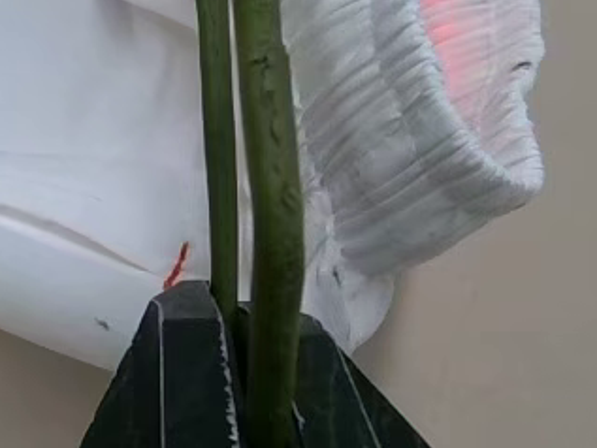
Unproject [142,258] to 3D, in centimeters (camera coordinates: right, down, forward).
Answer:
(-2.6, 0.6, 12.4)

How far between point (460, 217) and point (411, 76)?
0.019 m

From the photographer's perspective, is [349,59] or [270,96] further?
[349,59]

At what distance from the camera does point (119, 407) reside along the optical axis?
0.065m

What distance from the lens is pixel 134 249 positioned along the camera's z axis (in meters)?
0.125

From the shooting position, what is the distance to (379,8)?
104 mm

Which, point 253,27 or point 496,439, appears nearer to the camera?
point 253,27

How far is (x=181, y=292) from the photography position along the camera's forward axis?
8.4 centimetres

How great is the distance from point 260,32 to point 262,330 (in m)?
0.025

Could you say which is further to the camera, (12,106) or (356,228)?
(12,106)

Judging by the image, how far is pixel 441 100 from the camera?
98mm

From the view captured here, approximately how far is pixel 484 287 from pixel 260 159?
0.407 ft

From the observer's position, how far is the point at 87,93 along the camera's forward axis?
0.155 m

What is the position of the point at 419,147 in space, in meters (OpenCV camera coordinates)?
(0.015, -0.010, 0.099)

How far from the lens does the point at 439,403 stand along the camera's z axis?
0.551ft

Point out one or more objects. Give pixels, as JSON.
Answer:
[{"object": "wire hanger", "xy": [253, 102]}]

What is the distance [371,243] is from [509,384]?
0.083 m

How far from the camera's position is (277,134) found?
0.204 ft
